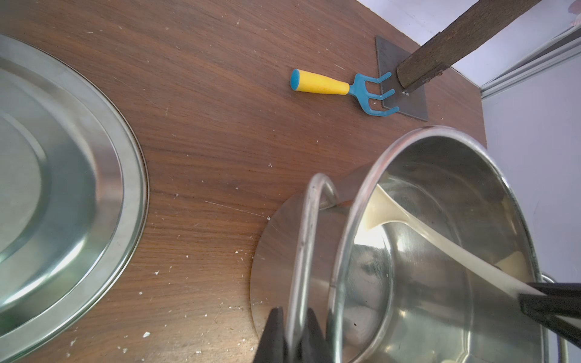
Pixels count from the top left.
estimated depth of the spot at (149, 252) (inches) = 8.2
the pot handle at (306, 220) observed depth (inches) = 3.6
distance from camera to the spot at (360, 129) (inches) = 15.1
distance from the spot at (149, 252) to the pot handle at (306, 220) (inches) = 7.8
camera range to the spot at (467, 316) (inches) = 9.6
